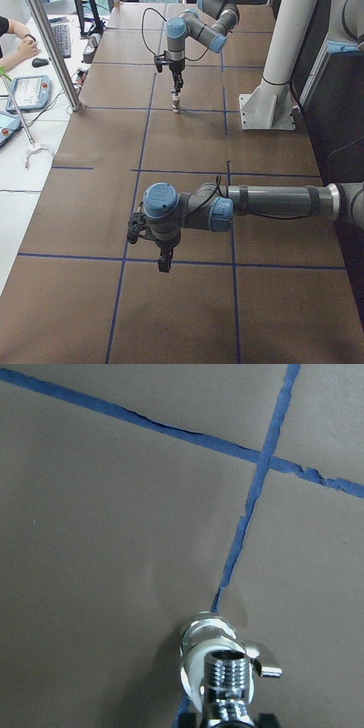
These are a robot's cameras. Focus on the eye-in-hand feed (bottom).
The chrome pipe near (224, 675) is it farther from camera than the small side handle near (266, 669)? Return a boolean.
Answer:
false
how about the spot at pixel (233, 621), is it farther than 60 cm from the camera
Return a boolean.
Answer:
false
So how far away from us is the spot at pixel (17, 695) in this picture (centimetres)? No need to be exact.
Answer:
28
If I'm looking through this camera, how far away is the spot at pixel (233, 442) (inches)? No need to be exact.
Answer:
11
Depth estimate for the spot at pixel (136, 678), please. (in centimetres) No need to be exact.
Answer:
28
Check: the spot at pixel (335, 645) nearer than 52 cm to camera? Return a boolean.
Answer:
true
